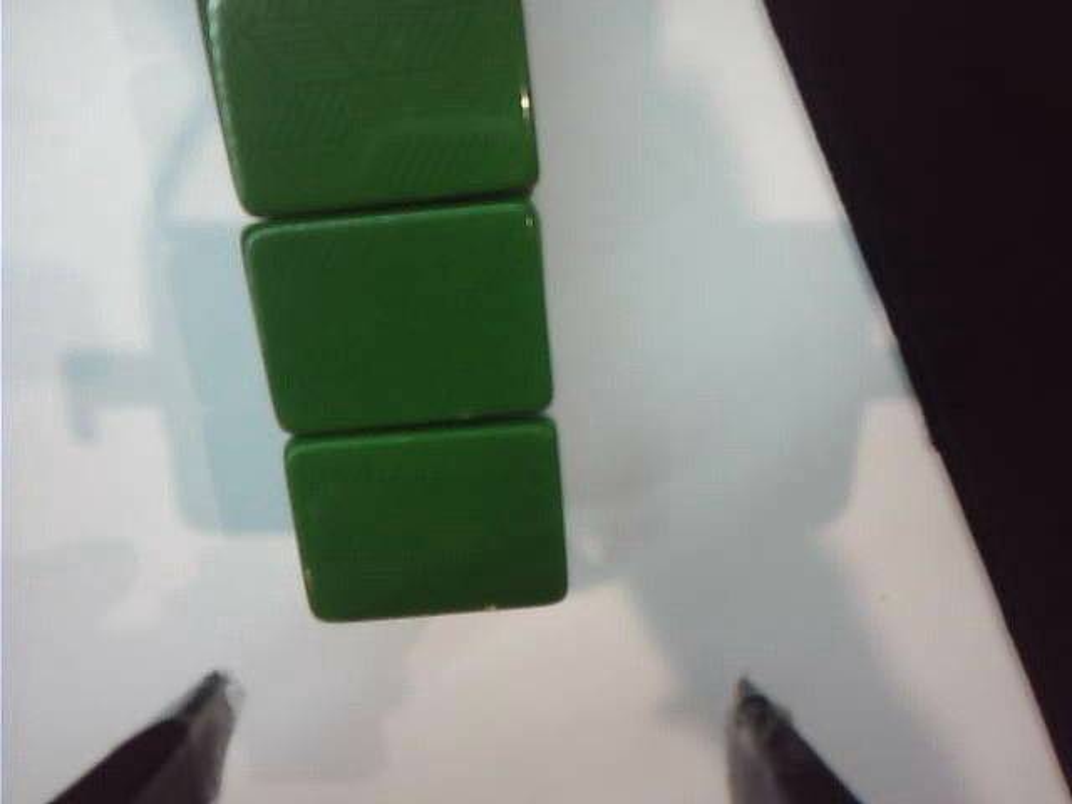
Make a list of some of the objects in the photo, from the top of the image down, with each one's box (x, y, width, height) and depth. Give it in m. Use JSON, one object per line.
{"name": "green rectangular tile", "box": [199, 0, 339, 216], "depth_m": 0.105}
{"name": "green rectangular tile", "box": [243, 201, 310, 233], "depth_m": 0.114}
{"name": "green rectangular tile", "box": [286, 419, 282, 202], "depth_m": 0.123}

